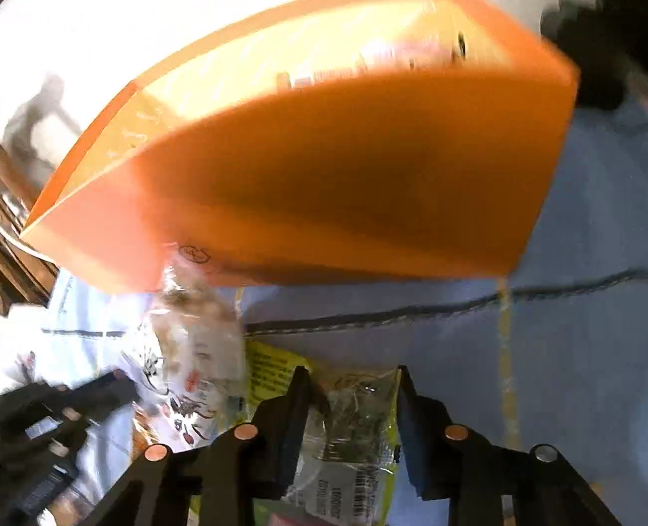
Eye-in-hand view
- As seen in the photo, which lies farther from the camera: pixel <277, 378> or pixel <306, 43>?
= pixel <306, 43>
- Let me know the depth of pixel <565, 272>. Report lengths in mm. Number only.
= 133
- Tell me the distance from the viewpoint to pixel <180, 365>. Report lengths in mm. Number only.
= 106
- Pixel <259, 366> — depth, in mm? Number only.
= 151
- Given 370 millimeters, is pixel <428, 297> nearer the camera than that?
= Yep
- I'd like the distance from the camera to pixel <580, 242>. Report lengths in mm. Number only.
= 138
